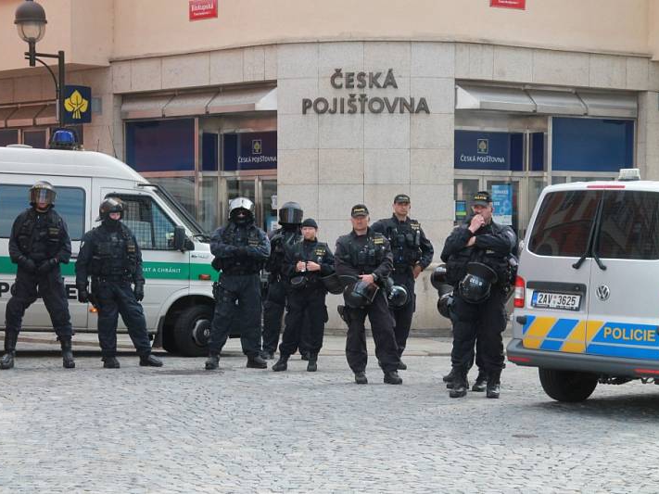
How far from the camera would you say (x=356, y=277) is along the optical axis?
41.6 feet

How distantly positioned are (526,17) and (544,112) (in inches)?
61.1

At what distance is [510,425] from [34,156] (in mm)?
7253

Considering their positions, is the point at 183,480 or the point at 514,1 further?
the point at 514,1

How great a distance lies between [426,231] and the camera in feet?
65.9

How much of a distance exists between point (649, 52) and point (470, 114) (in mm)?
3406

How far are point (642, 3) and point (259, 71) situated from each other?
6.51 m

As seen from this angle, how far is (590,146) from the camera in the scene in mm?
22005

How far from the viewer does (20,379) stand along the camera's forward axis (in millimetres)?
12490

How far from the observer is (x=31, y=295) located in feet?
44.1

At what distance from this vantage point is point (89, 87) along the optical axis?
2241 centimetres

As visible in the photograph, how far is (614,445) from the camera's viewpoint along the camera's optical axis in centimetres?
883

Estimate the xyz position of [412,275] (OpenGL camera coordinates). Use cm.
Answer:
(89, -31, -1403)

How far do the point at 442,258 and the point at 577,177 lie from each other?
10785 mm

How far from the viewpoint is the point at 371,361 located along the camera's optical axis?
1538 centimetres

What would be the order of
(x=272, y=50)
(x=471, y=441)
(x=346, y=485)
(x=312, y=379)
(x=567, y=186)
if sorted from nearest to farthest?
(x=346, y=485), (x=471, y=441), (x=567, y=186), (x=312, y=379), (x=272, y=50)

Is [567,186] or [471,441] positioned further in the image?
[567,186]

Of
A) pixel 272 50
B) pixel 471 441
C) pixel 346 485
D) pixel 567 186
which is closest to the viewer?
pixel 346 485

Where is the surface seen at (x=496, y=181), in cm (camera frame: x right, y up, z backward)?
(267, 105, -2116)

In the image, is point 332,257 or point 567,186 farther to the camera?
point 332,257

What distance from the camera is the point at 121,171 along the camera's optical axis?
15137 millimetres

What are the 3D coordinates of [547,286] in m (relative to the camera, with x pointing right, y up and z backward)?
(1.75, -0.32, -10.64)

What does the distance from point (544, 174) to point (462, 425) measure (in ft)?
40.4
